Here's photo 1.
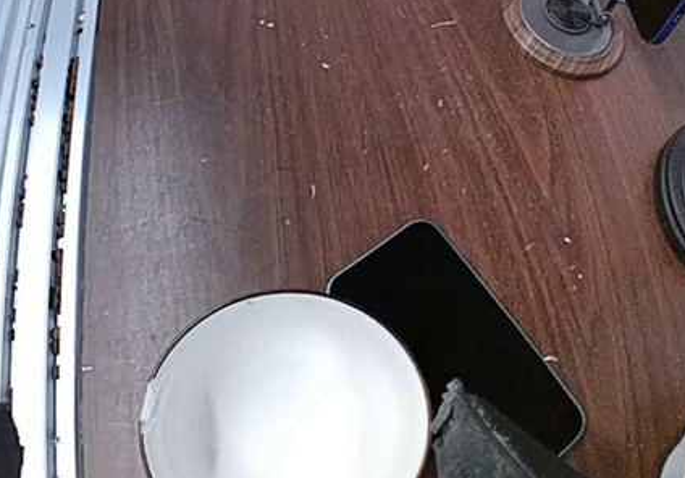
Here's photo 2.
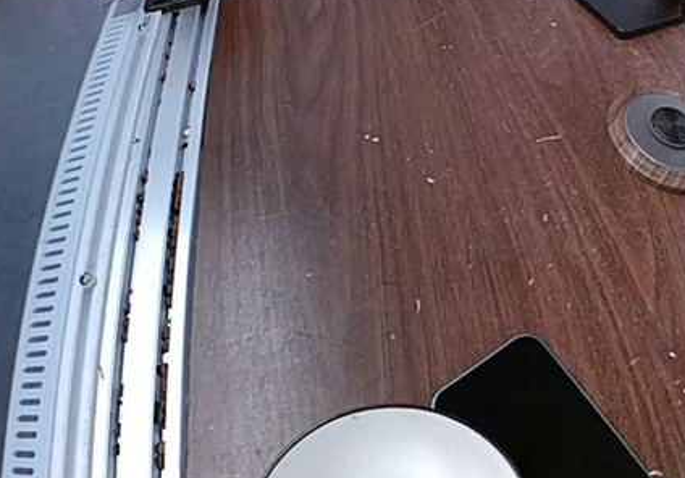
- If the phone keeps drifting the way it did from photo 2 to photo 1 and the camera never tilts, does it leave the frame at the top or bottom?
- Top.
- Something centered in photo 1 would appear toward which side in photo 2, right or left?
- Right.
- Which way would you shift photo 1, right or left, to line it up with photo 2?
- Right.
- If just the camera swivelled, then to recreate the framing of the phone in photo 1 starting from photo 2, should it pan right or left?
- Right.
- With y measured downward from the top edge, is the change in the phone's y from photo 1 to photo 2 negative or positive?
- Positive.
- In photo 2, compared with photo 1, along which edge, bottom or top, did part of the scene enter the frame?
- Top.
